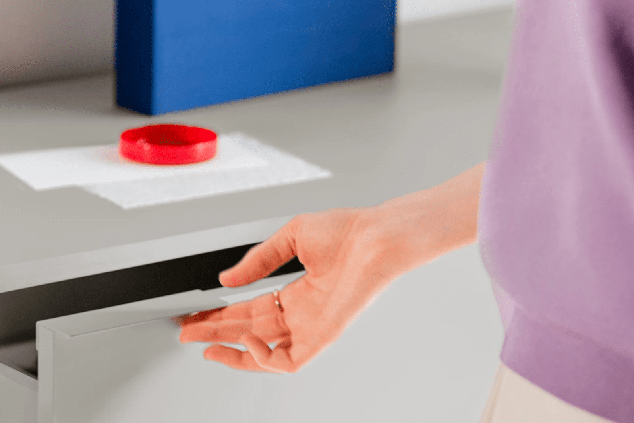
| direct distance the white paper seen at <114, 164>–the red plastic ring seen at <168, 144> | 0.07 meters |
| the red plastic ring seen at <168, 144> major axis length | 0.09 meters |
